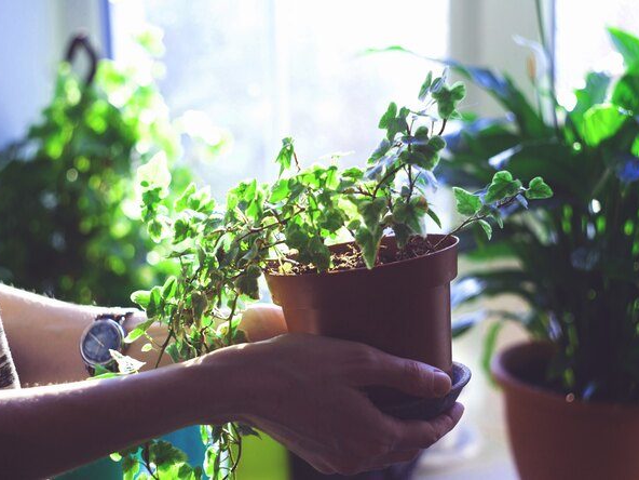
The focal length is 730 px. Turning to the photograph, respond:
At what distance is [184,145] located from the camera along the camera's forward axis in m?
2.02

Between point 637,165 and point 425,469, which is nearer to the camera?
point 637,165

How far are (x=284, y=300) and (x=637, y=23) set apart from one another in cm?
115

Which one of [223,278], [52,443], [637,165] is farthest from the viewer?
[637,165]

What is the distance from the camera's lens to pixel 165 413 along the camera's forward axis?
542mm

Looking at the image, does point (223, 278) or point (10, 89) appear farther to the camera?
point (10, 89)

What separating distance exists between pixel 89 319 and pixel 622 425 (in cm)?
78

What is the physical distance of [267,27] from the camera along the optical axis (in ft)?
5.88

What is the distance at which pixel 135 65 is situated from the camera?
164cm

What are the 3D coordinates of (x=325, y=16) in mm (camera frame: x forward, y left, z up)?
(1724, -14, 526)

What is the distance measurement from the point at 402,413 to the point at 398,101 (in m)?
1.25

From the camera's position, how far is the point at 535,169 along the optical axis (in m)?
1.08

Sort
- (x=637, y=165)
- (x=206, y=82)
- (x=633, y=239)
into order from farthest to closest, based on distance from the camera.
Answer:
(x=206, y=82), (x=633, y=239), (x=637, y=165)

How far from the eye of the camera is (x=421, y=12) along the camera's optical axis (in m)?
1.68

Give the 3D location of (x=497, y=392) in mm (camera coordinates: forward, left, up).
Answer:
(1698, -412, -354)

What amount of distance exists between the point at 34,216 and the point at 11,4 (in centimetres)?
51

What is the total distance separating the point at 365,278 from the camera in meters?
0.60

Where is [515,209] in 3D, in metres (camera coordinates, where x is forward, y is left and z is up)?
(1.07, -0.29, 0.04)

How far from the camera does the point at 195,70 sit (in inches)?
75.0

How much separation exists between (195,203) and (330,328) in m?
0.17

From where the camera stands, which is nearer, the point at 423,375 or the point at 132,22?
the point at 423,375

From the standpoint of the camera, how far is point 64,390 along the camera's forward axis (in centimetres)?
54

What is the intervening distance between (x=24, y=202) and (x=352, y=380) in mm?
1169
